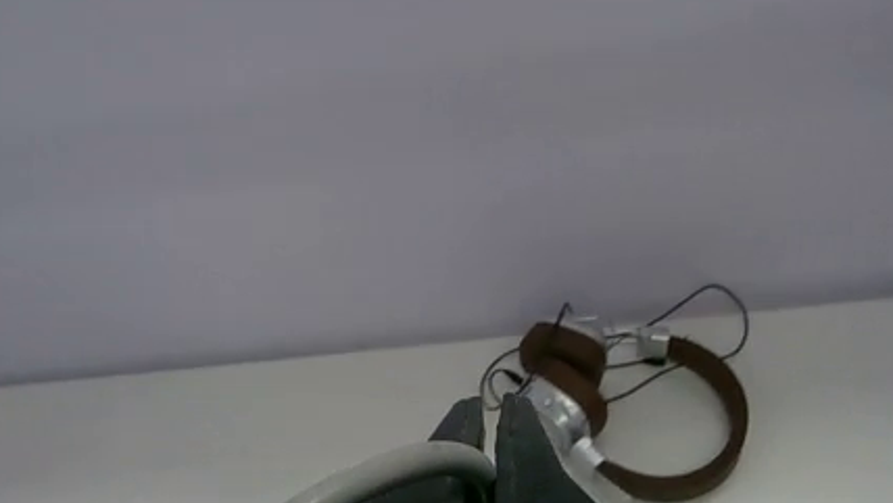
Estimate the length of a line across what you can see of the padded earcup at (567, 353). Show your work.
Physical size ≈ 7.3 cm
Edges: (520, 343), (606, 362)
Size in pixels = √((606 - 520)² + (362 - 343)²) = 88 px
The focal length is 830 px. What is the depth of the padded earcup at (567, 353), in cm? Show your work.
Depth = focal length × physical size / size in pixels = 830 × 7.3 / 88 = 68.9 cm
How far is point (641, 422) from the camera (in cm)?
69.7
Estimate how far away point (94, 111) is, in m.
0.613
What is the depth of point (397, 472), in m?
0.103
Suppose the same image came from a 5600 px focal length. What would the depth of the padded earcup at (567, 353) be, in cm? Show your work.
Depth = focal length × physical size / size in pixels = 5600 × 7.3 / 88 = 464.5 cm
